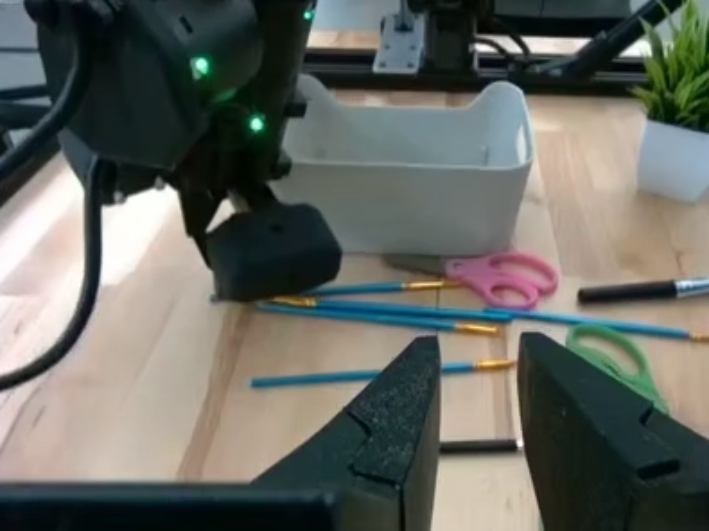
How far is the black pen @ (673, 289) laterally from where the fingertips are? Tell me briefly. Best guess: 158 millimeters right.
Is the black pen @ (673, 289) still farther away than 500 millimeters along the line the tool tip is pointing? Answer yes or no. no
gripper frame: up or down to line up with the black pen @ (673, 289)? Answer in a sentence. It's down.
